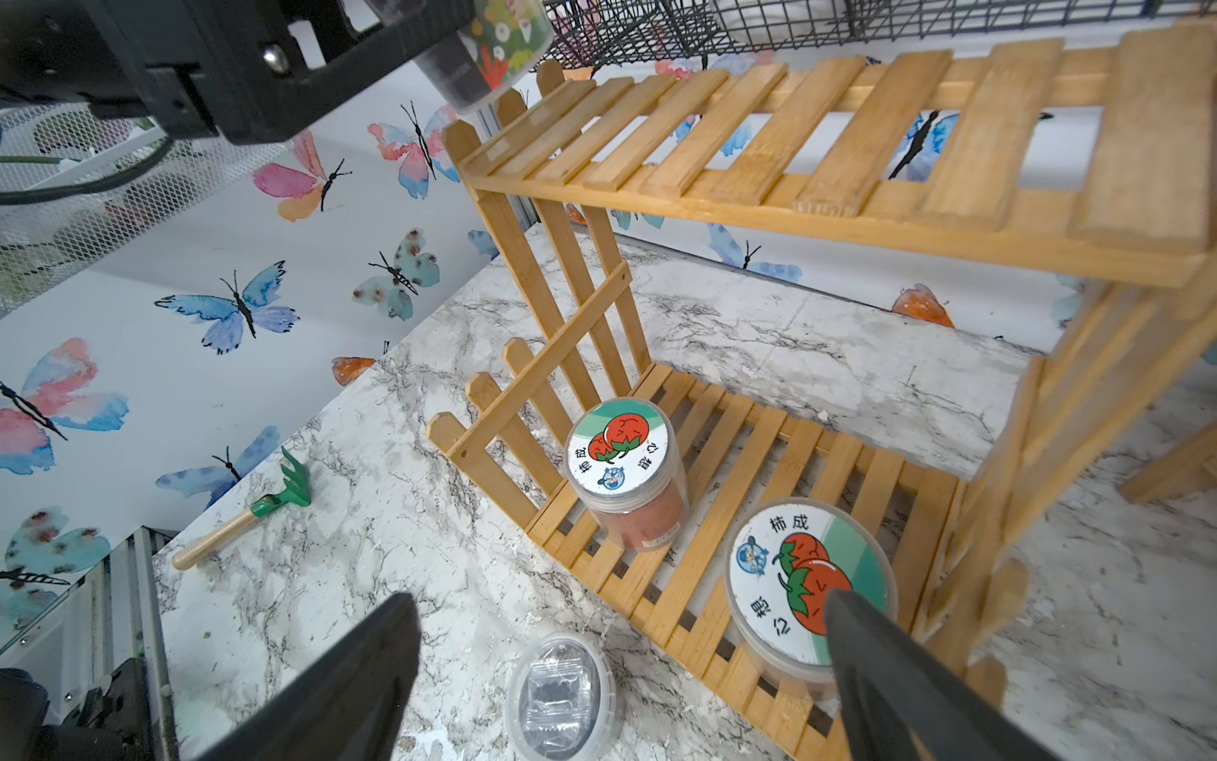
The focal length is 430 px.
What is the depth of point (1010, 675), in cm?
25.8
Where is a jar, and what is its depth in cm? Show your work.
Position in the image: (623, 466)
Edge pixels: (574, 489), (682, 461)
Span in pixels = √((682 − 574)² + (489 − 461)²) = 112 px
True span ≈ 7.8 cm
Distance = focal length × true span ÷ span in pixels = 430 × 7.8 ÷ 112 = 29.9 cm
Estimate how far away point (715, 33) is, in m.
0.266
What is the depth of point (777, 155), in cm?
15.4
